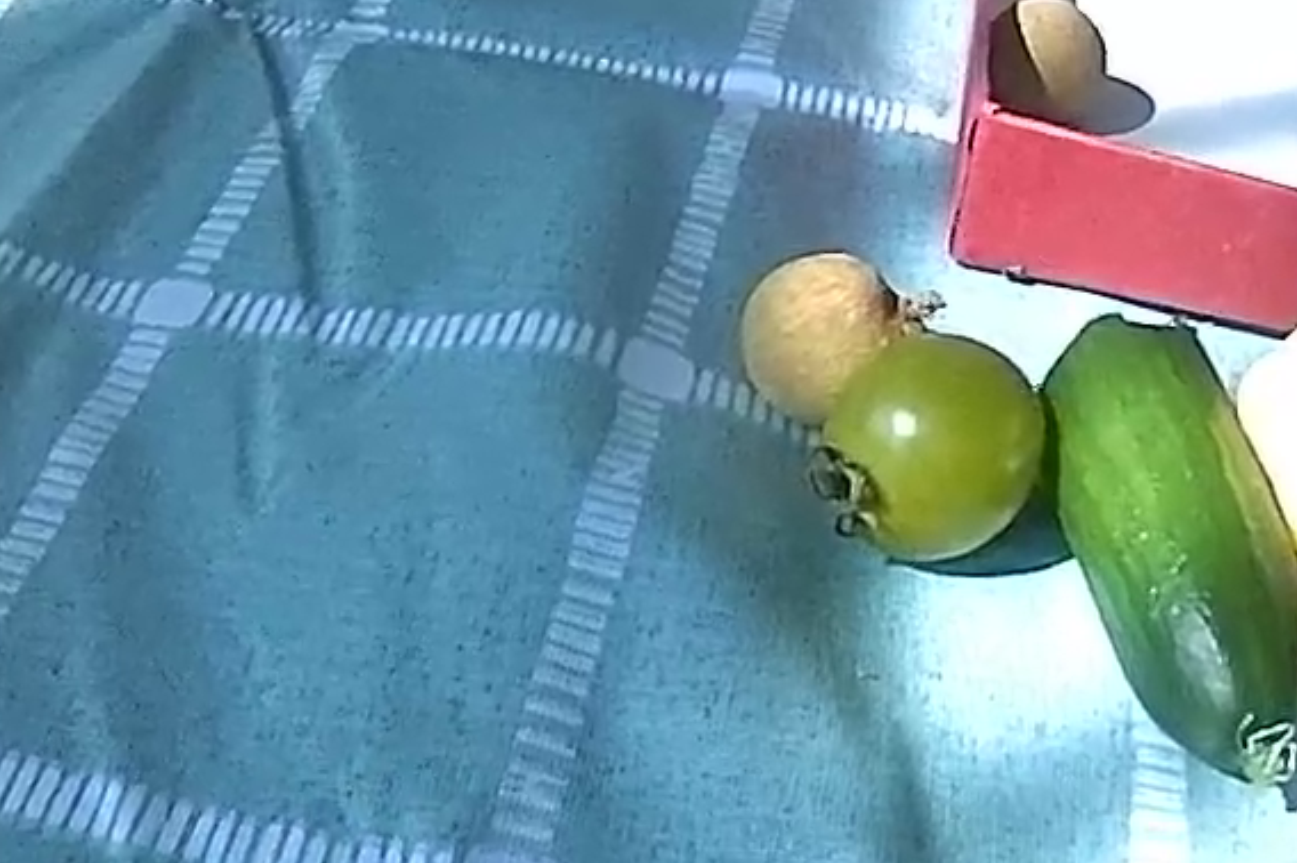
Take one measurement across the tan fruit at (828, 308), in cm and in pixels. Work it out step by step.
True size ≈ 2.8 cm
Endpoints: (757, 389), (869, 263)
Size in the image = √((869 − 757)² + (389 − 263)²) = 169 px
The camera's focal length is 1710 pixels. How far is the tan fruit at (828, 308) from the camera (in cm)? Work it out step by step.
Distance = focal length × true size / size in the image = 1710 × 2.8 / 169 = 28.3 cm
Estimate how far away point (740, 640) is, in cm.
24.4
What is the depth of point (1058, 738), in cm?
24.5
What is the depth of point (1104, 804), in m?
0.238
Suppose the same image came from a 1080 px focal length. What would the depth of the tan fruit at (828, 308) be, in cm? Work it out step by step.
Distance = focal length × true size / size in the image = 1080 × 2.8 / 169 = 17.9 cm
